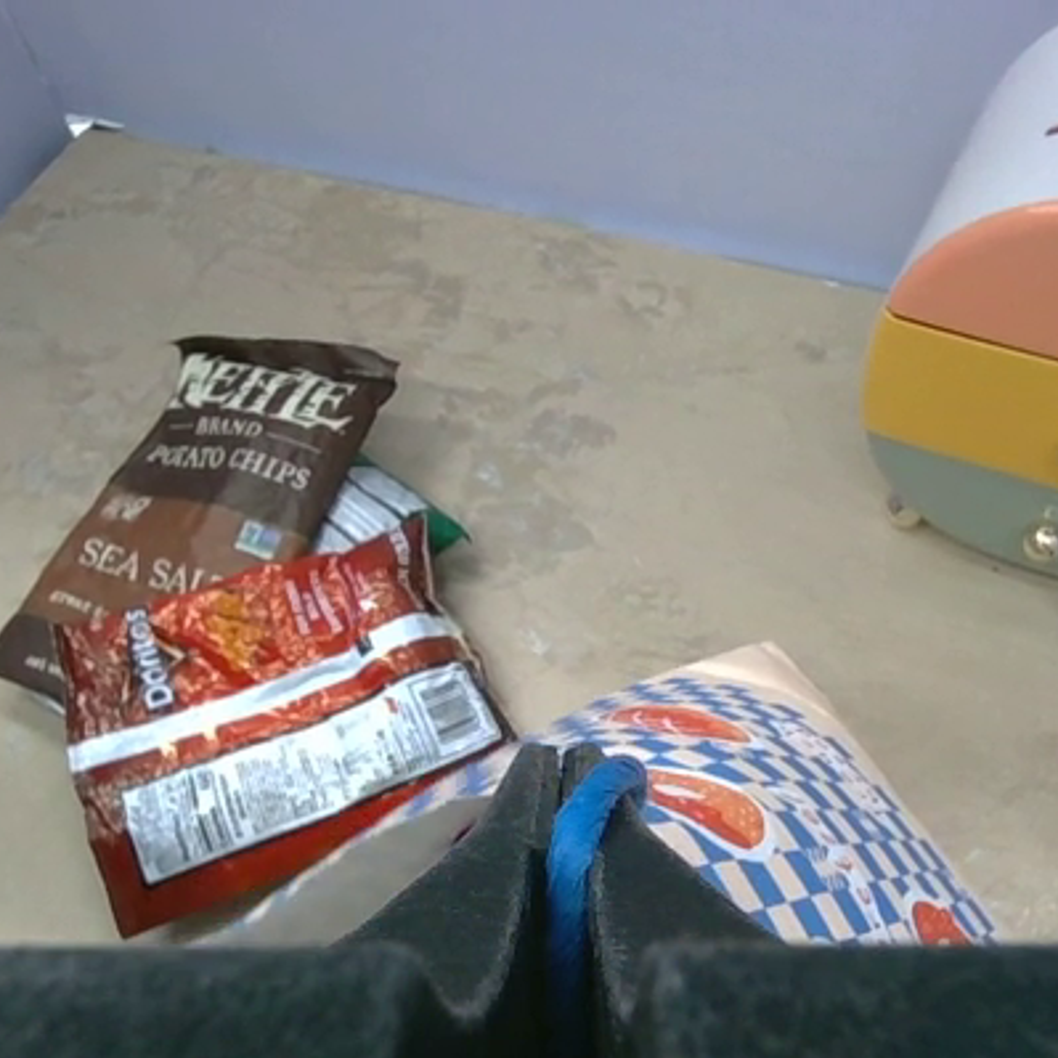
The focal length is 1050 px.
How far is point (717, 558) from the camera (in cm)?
64.4
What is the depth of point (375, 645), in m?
0.583
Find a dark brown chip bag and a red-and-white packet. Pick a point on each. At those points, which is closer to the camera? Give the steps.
Dark brown chip bag: at (237, 475), depth ≈ 63.4 cm
Red-and-white packet: at (261, 714), depth ≈ 57.1 cm
Compare the depths: 57.1 < 63.4
Closer: red-and-white packet
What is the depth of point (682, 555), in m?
0.648
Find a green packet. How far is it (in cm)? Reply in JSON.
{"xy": [372, 502], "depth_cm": 63.7}
